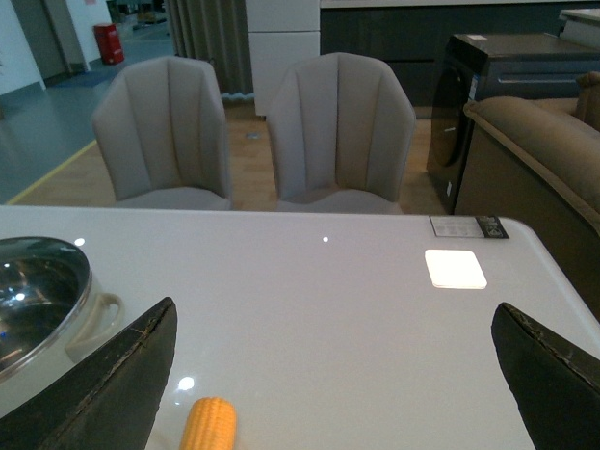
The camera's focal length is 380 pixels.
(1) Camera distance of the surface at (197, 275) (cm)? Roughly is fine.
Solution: Roughly 66 cm from the viewpoint.
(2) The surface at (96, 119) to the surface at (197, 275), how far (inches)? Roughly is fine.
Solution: Estimated: 35 in.
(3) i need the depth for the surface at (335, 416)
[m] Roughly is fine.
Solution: It's roughly 0.44 m from the lens.
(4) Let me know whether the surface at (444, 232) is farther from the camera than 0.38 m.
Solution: yes
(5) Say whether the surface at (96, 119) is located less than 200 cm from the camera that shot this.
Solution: yes
